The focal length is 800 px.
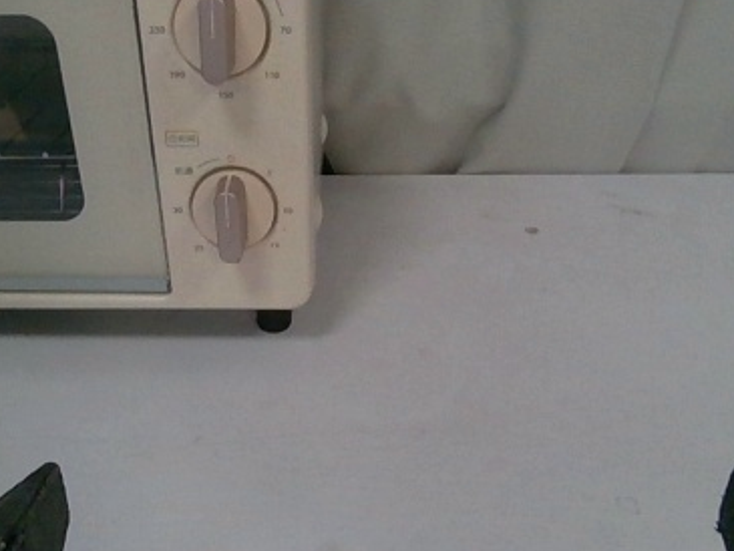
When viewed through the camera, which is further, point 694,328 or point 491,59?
point 491,59

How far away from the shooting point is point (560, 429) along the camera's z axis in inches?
13.47

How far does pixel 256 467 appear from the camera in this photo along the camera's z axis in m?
0.315

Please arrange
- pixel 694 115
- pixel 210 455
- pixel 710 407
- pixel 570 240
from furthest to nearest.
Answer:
pixel 694 115
pixel 570 240
pixel 710 407
pixel 210 455

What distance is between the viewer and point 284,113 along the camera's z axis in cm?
31.5

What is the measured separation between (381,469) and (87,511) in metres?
0.114

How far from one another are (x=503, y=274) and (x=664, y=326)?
0.291ft

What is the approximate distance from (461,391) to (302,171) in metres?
0.122

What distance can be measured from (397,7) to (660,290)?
0.229 m

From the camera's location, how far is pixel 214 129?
0.317 m

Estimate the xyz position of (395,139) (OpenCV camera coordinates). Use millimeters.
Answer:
(19, -92, 552)

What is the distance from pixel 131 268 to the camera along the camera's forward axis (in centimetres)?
35.1

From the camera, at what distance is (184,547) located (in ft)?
0.911

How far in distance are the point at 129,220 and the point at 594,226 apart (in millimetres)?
297

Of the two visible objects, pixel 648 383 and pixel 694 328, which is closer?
pixel 648 383

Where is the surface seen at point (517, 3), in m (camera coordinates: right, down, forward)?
(0.091, -0.166, 0.501)

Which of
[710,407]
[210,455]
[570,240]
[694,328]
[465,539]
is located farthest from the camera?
[570,240]

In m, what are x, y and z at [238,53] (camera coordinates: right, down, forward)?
(-0.049, -0.083, 0.301)

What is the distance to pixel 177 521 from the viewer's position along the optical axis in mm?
288

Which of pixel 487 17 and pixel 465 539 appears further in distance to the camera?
pixel 487 17

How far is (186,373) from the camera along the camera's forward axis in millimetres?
365

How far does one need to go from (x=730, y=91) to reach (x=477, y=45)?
17.4 cm

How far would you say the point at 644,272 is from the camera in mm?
461
